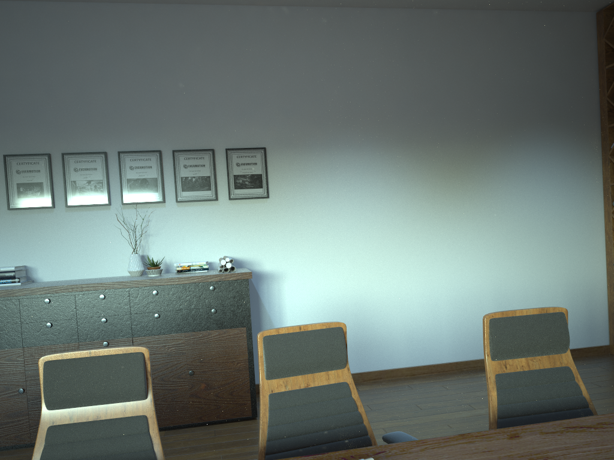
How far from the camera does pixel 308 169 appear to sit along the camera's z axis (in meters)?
5.18

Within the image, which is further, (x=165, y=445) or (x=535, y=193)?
(x=535, y=193)

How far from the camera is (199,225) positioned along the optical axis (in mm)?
5001

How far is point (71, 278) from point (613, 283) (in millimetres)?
5494

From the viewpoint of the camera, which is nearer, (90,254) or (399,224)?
(90,254)

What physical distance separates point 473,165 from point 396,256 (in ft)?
4.13

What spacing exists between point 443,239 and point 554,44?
2423 mm

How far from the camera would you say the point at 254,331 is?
16.8 feet

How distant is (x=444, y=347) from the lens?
5488mm

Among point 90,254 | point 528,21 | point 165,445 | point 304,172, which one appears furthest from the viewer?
point 528,21

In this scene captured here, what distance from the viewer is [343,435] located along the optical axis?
2195 millimetres

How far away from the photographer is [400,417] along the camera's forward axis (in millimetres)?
4249

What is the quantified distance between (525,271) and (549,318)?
3.56 metres

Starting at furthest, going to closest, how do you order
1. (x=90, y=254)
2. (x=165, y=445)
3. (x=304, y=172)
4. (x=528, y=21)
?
1. (x=528, y=21)
2. (x=304, y=172)
3. (x=90, y=254)
4. (x=165, y=445)

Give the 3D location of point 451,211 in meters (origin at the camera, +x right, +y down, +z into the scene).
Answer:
(1.49, -0.44, 5.47)

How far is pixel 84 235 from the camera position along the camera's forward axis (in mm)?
4812

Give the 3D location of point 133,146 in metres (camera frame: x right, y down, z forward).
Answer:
(-1.59, -0.99, 4.87)

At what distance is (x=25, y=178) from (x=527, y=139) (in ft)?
16.2

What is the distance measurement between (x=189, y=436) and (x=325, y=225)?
2306 millimetres

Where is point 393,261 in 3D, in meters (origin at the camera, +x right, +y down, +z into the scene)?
(0.87, 0.07, 5.36)

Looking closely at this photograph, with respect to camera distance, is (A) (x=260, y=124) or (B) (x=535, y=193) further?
(B) (x=535, y=193)

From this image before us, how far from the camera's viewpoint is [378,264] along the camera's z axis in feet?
17.5

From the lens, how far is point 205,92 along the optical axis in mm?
4981
